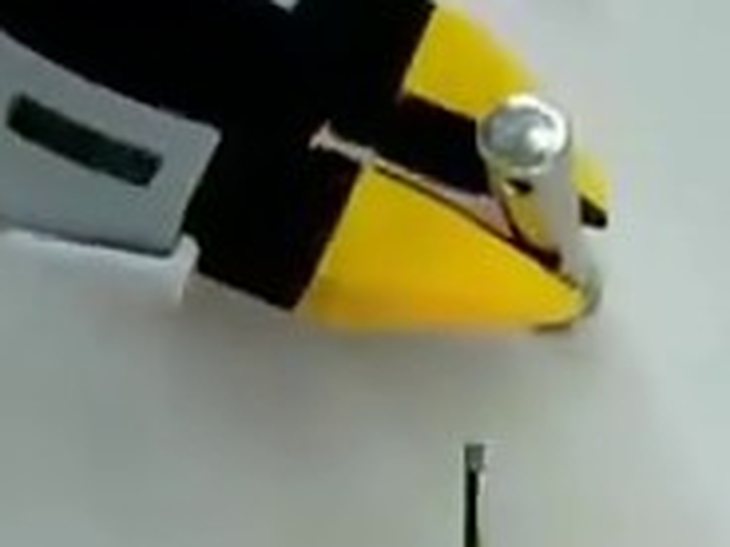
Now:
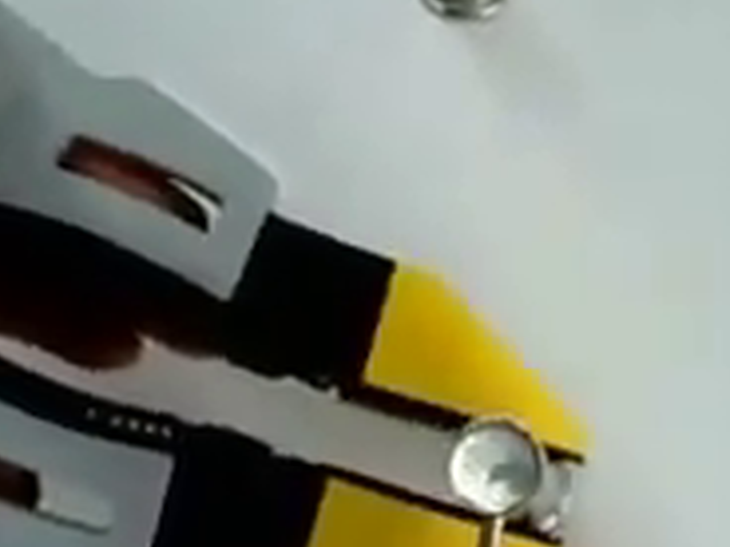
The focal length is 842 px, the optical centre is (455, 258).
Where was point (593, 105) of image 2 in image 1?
[626, 20]
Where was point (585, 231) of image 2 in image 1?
[616, 132]
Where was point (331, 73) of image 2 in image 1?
out of view
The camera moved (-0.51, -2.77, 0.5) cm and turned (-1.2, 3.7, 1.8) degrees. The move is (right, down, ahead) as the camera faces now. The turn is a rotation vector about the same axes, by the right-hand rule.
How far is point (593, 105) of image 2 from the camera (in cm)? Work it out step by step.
Match in image 1: (626, 20)
Lens distortion: too large to triangulate
Depth ≈ 19.4 cm
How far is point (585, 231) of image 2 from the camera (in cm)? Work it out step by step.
Match in image 1: (616, 132)
Lens distortion: small
Corrected for the turn = (616, 132) rotated by (1.2, -3.7, -1.8) degrees = (556, 111)
Disparity in y = 111 - 231 = -120 px
Pixels from centre = 111 - 258 = -147 px
Depth = (focal length · move down - pixels from centre · move ahead) / disparity = (842 · (-2.77) - (-147) · 0.5) / (-120) = (-2332.34 - (-73.5)) / (-120) = -2258.84 / (-120) = 18.8 cm
